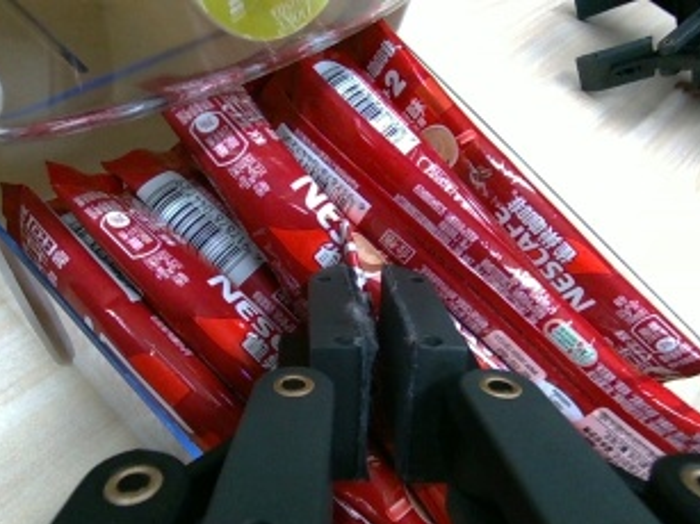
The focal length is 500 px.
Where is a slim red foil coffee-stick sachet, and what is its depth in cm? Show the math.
Location: (99, 292)
Endpoints: (93, 331), (137, 291)
Apparent size = sqrt((137 - 93)^2 + (331 - 291)^2) = 59 px
True size ≈ 1.2 cm
Distance from the camera = focal length * true size / apparent size = 500 * 1.2 / 59 = 10.2 cm
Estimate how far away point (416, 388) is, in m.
0.076
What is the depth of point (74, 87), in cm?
7.8
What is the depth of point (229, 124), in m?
0.116
